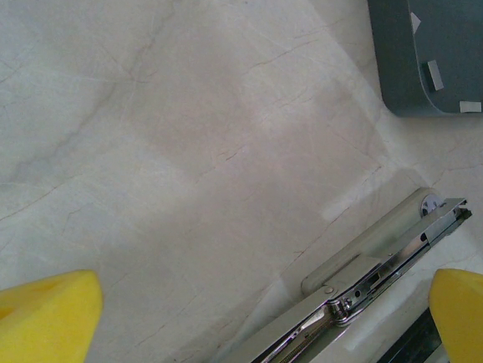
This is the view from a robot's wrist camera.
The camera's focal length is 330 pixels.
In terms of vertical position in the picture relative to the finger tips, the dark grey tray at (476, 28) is further up.
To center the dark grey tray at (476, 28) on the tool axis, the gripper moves 0.228 meters to the right and 0.049 meters up.
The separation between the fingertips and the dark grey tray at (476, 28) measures 0.384 meters.
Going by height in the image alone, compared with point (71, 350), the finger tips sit higher.
